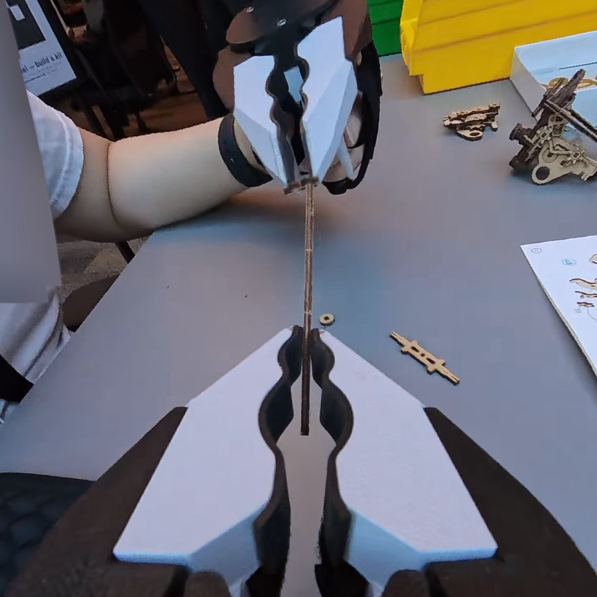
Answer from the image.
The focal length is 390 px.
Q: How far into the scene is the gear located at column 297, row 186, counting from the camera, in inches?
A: 7.3 inches.
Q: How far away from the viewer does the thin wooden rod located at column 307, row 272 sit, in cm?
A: I'd say 16.4 centimetres.
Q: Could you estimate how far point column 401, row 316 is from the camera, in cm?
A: Approximately 26.2 centimetres.
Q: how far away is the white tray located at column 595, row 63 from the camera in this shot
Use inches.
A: I'd say 20.7 inches.
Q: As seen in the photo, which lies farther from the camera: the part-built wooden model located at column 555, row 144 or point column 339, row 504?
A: Looks like the part-built wooden model located at column 555, row 144.
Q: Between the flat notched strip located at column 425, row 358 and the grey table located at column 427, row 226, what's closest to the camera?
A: The nearer one is the flat notched strip.
